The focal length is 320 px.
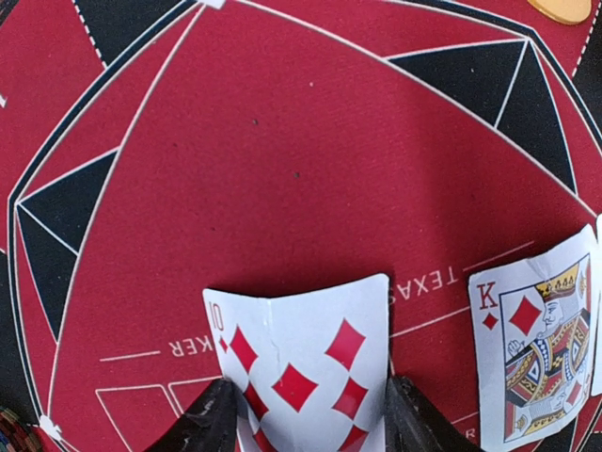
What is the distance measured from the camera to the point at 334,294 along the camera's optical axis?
0.079 metres

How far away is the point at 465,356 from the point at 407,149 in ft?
0.226

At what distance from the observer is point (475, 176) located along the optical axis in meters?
0.086

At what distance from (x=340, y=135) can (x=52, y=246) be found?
0.354ft

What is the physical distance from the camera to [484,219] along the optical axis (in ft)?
0.285

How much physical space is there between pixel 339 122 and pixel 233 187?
1.37 inches

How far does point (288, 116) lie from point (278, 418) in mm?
86

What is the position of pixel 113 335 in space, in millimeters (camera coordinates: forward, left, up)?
(93, 67, -39)

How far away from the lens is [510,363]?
0.281 feet

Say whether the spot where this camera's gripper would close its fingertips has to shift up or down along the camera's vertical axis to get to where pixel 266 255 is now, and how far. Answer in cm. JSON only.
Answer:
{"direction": "up", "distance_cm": 4.6}

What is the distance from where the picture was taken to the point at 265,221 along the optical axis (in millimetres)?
89

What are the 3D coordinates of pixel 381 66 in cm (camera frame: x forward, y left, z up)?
(8.4, -2.2, 4.6)

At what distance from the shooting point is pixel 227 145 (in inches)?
3.44

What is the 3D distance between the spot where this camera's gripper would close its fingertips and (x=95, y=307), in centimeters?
7.9

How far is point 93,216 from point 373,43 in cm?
10.4

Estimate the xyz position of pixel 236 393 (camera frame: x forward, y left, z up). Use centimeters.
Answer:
(8.7, 2.1, -5.2)

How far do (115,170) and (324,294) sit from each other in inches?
2.95

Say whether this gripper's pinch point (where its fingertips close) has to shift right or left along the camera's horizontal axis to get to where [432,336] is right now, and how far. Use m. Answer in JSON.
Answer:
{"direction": "right", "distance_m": 0.038}

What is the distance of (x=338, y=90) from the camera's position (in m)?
0.085

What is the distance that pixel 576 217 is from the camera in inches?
3.38

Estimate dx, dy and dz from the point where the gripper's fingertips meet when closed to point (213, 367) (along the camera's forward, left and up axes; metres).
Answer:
(0.001, 0.031, 0.009)

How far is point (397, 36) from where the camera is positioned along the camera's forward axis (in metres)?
0.083
